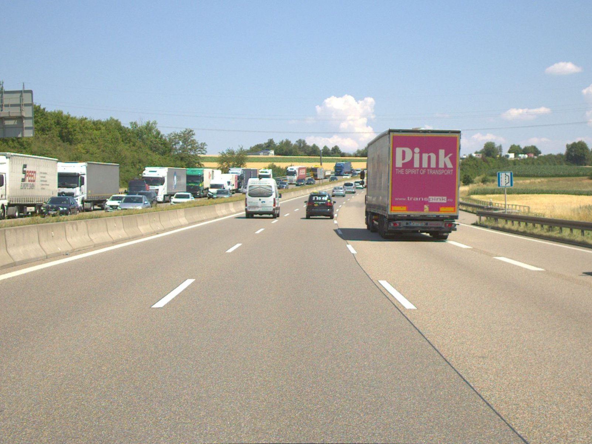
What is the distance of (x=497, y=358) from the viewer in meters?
12.4

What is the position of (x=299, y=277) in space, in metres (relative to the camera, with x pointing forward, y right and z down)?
(24.49, 0.08, 1.07)

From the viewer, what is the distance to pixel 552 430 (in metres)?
8.54

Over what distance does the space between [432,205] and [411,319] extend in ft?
92.5

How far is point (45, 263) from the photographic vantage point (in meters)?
27.5

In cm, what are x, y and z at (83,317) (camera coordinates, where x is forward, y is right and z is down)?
(1600, -268, 120)

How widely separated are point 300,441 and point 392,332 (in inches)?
262

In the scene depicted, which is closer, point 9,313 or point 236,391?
point 236,391

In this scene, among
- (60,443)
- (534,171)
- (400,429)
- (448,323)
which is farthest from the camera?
(534,171)

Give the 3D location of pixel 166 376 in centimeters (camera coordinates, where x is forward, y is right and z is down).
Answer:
(1086, -111, 131)

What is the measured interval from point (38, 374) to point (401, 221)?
3401 cm

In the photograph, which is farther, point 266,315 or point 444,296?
point 444,296

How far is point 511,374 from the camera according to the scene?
37.0 ft

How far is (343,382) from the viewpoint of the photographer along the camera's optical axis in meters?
10.7

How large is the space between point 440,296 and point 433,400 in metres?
10.4

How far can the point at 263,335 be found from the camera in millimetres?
14183

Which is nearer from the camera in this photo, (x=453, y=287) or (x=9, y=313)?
(x=9, y=313)

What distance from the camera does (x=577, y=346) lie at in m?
13.7

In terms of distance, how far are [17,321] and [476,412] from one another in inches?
303

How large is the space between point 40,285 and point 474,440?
48.9 ft

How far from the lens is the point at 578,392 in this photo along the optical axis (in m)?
10.2

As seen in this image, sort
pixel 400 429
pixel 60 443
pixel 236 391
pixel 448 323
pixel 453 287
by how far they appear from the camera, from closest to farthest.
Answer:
pixel 60 443 → pixel 400 429 → pixel 236 391 → pixel 448 323 → pixel 453 287

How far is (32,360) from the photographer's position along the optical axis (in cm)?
1185
